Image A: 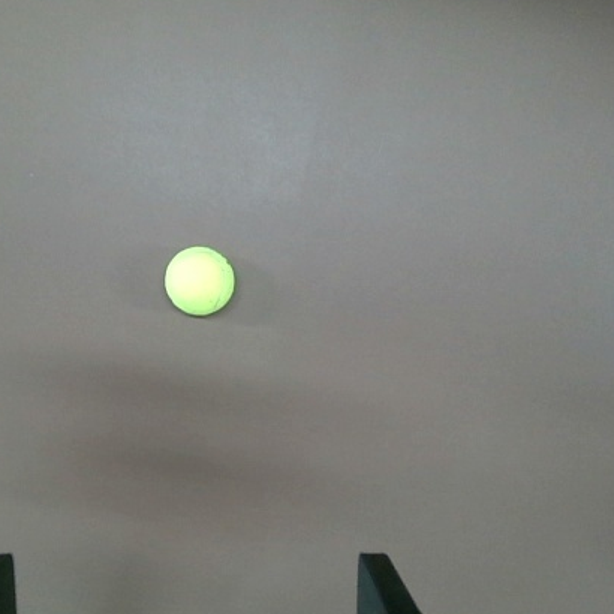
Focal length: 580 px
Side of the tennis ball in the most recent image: left.
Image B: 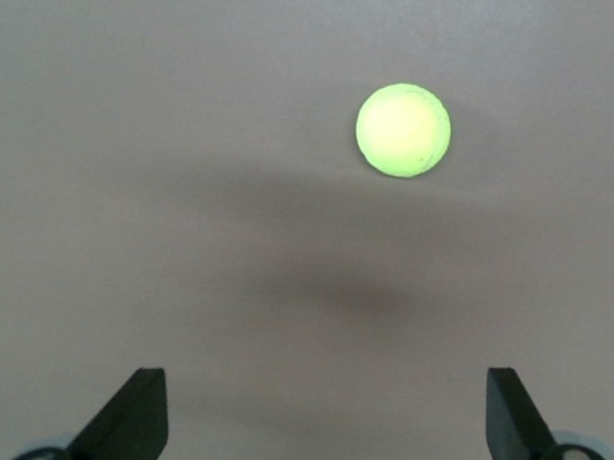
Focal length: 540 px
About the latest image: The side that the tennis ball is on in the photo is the right.
